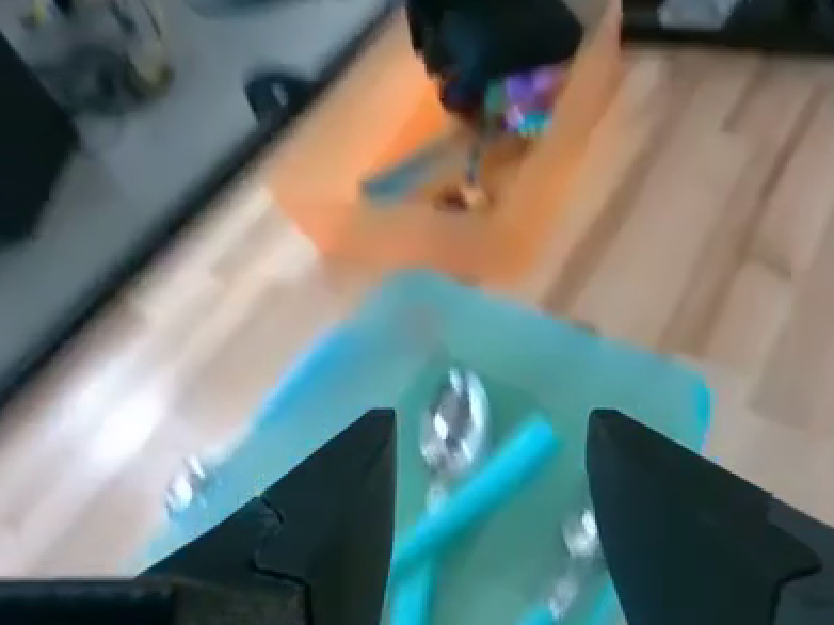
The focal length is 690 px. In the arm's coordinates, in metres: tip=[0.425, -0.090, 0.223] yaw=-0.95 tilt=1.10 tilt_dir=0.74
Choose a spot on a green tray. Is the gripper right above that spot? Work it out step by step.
Green tray: pixel (363, 333)
Spot straight below the gripper: below the image
Offset right in the image ≈ -0.098 m
Offset up in the image ≈ 0.204 m
Image right, in the arm's axes = (cos(yaw), sin(yaw)) = (cos(-0.95), sin(-0.95)) = (0.582, -0.813)
Image up, in the arm's axes = (-sin(yaw), cos(yaw)) = (0.813, 0.582)
Move = offset right × image right + offset up × image up = -0.098 × (0.582, -0.813) + 0.204 × (0.813, 0.582) = (0.109, 0.198) m
Target = tip + move = (0.425, -0.090) + (0.109, 0.198) = (0.534, 0.108) m
Distance to move = √(0.109² + 0.198²) = 0.226 m
Lined up (within 0.02 m)? 0.226 ≥ 0.02, so no
